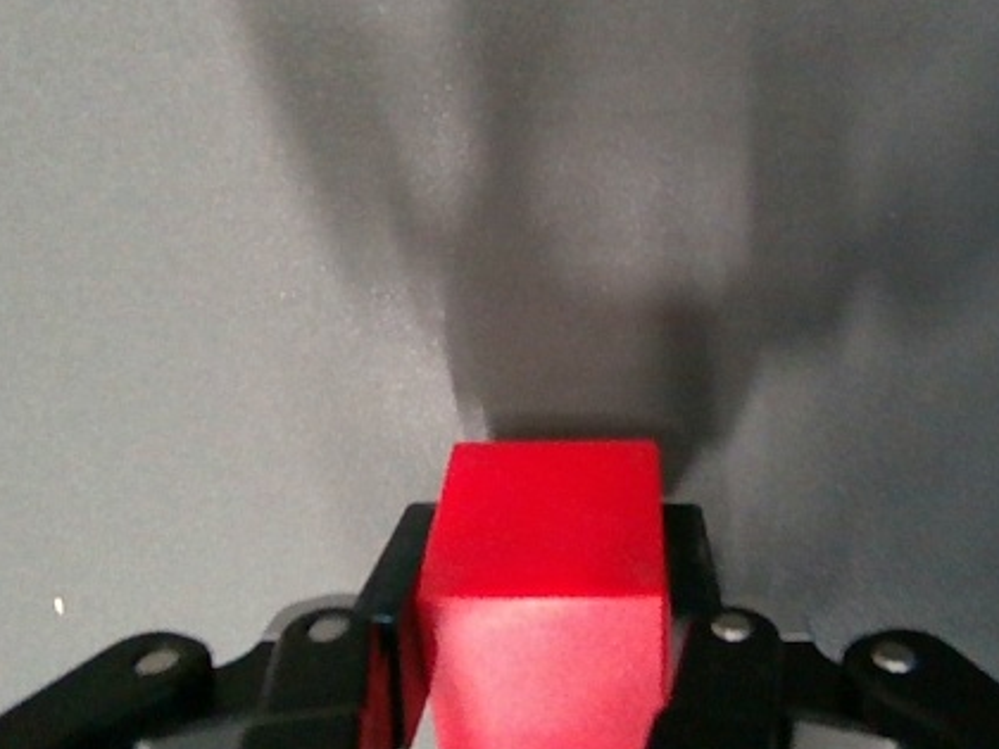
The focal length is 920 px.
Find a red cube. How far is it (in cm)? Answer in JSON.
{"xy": [543, 602], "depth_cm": 12.2}
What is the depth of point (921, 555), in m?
0.185
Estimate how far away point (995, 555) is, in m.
0.185
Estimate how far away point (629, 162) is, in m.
0.146
